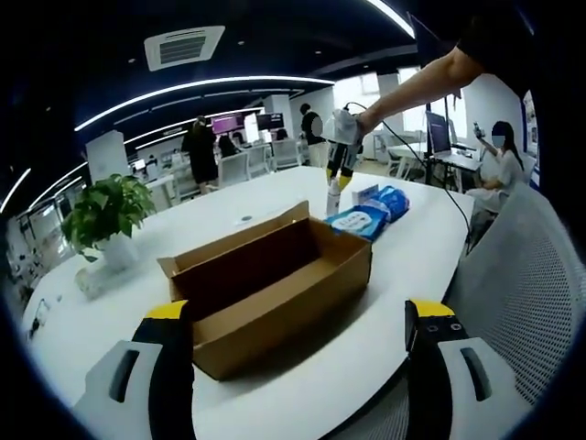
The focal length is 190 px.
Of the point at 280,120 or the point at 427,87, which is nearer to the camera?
the point at 427,87

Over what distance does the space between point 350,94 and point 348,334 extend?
6.24 meters

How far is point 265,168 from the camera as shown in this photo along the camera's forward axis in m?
2.93

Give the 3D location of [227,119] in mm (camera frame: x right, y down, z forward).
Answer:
(-1333, -1803, 3058)

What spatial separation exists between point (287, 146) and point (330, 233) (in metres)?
3.33

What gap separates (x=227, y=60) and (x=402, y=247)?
14.841 feet

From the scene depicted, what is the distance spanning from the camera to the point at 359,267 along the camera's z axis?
0.27 metres

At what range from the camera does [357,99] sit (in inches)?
188.73

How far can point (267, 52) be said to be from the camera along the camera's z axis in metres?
2.97

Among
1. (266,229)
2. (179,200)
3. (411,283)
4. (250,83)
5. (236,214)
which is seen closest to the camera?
(411,283)

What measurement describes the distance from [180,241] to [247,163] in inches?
75.31

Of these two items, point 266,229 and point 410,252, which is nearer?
point 410,252

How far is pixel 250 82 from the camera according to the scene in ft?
14.49

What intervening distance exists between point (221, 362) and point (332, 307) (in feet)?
0.56

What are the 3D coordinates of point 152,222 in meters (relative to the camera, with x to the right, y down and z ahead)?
(-0.765, 0.023, 0.790)

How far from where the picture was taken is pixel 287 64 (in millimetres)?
3789

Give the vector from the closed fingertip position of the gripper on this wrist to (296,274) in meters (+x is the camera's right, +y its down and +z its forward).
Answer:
(-0.005, 0.059, 0.240)

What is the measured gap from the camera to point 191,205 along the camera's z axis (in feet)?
3.00

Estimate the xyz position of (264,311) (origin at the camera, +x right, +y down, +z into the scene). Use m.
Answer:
(-0.059, 0.153, 0.289)

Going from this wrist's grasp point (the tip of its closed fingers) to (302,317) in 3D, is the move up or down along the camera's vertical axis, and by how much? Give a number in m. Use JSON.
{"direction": "down", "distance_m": 0.075}

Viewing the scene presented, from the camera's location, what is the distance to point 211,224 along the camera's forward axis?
0.65m

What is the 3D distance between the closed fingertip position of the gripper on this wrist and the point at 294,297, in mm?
84

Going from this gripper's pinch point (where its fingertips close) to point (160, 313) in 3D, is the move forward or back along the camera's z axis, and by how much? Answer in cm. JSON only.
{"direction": "back", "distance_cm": 5.0}

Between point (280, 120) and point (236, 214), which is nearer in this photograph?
point (236, 214)

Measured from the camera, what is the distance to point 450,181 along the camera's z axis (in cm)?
170.1

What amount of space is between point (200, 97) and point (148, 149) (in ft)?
8.22

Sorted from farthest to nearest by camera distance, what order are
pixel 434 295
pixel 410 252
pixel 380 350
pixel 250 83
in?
pixel 250 83 > pixel 410 252 > pixel 434 295 > pixel 380 350
